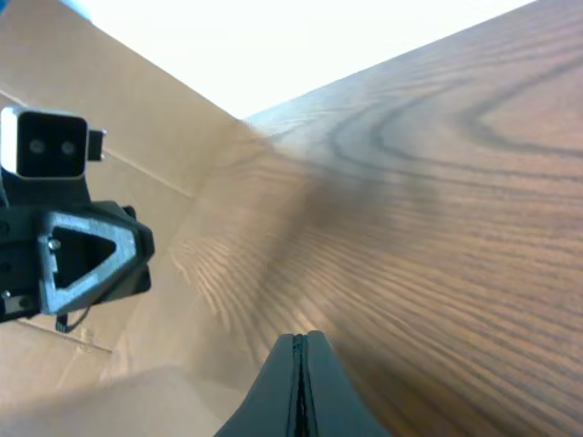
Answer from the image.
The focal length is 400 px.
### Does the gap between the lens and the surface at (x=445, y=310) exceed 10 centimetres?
Yes

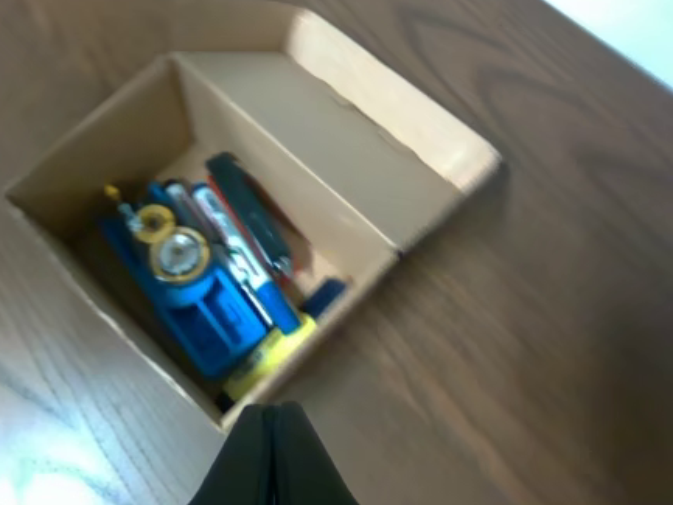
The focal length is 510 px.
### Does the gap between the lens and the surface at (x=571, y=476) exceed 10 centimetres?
Yes

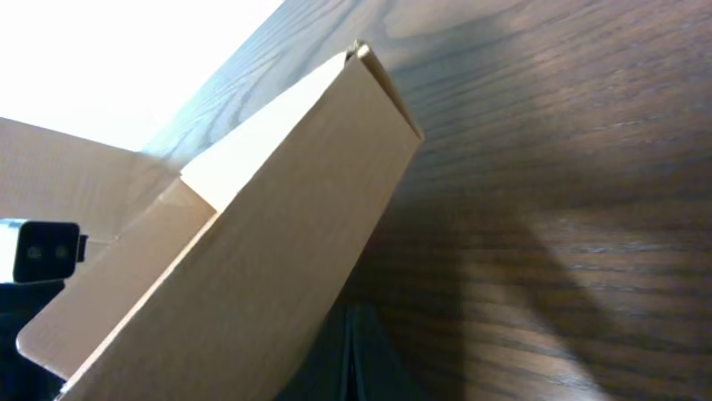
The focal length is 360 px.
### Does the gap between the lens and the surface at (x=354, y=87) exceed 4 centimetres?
Yes

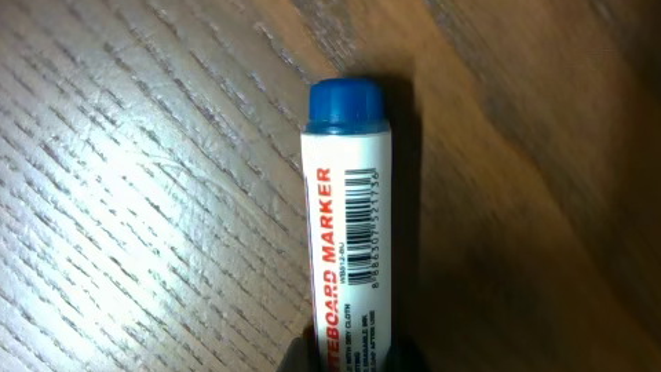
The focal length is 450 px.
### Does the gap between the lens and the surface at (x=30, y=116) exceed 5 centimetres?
Yes

